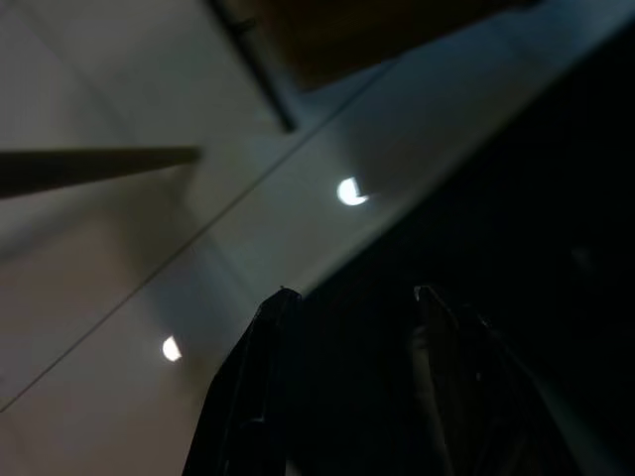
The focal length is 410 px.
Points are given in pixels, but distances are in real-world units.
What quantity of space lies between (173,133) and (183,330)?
0.373 meters

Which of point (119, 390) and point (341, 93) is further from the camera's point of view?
point (119, 390)

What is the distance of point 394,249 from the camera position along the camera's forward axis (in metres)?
0.686

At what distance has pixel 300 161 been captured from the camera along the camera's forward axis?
2.294 feet

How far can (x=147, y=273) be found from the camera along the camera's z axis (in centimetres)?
76.1

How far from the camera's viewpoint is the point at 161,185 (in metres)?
0.743

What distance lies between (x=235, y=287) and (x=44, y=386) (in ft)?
1.543

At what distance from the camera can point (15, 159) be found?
389mm

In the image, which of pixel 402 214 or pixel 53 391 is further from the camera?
pixel 53 391

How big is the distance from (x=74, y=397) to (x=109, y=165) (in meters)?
0.573

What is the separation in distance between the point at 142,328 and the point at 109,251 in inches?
6.47

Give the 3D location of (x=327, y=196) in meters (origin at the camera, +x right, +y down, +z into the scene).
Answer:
(0.008, -0.075, 0.696)

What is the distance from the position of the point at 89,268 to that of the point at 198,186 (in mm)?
285

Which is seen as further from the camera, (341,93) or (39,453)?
(39,453)

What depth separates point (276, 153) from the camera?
70.2 cm

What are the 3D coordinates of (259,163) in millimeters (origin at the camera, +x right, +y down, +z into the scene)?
(-114, -137, 707)

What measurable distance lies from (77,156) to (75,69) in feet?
1.512

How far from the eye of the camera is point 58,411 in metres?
0.811

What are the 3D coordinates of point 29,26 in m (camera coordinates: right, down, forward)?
(-0.601, -0.437, 0.802)

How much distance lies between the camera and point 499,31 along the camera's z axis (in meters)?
0.637

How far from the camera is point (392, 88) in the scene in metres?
0.669
